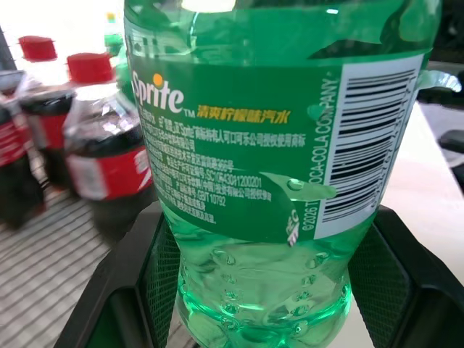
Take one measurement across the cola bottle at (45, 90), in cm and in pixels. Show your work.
Physical span ≈ 13.1 cm
Opposite edges: (45, 37), (46, 174)
Span in pixels = √((46 − 45)² + (174 − 37)²) = 137 px
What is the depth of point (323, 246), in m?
0.061
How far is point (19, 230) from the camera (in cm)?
26.5
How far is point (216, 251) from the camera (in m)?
0.064
